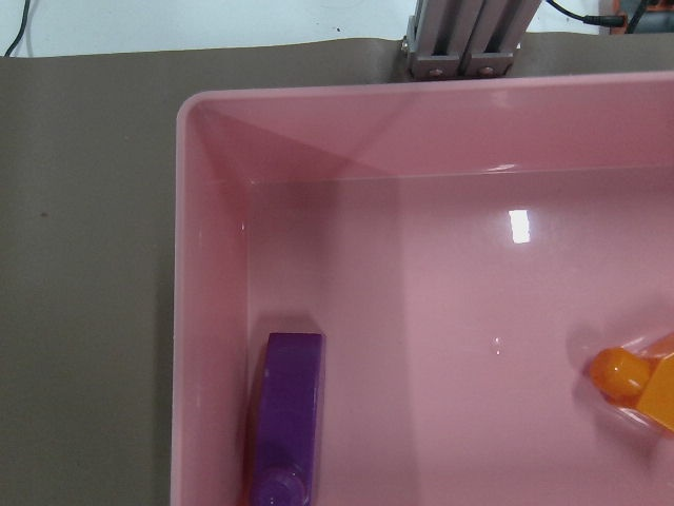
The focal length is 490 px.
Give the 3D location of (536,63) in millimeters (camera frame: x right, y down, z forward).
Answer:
(134, -129, 329)

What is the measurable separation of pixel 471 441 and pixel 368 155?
0.178 metres

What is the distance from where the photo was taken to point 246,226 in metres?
0.316

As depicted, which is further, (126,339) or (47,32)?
(47,32)

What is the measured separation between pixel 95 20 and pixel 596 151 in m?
0.453

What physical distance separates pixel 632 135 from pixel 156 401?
31.9 centimetres

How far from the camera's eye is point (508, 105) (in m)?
0.235

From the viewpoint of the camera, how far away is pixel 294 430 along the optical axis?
0.848 ft

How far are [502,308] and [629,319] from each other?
2.99 inches

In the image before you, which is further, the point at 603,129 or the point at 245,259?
the point at 245,259

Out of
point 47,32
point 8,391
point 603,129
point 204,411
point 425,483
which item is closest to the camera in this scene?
point 204,411

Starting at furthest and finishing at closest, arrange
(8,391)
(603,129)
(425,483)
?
(8,391), (425,483), (603,129)

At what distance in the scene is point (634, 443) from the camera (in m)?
0.284

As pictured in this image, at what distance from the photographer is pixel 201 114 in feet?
0.753

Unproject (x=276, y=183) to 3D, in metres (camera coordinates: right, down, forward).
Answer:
(-0.040, -0.047, 0.321)

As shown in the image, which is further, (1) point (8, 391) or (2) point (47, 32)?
(2) point (47, 32)

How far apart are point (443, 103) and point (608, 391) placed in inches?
7.15

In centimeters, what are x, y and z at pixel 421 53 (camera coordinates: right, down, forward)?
(5.2, -12.6, 30.5)

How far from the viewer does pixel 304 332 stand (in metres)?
0.303

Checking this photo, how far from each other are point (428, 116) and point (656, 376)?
184 millimetres

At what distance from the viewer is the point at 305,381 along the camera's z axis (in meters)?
0.268

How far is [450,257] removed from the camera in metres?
0.308

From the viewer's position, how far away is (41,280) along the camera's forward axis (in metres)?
0.319
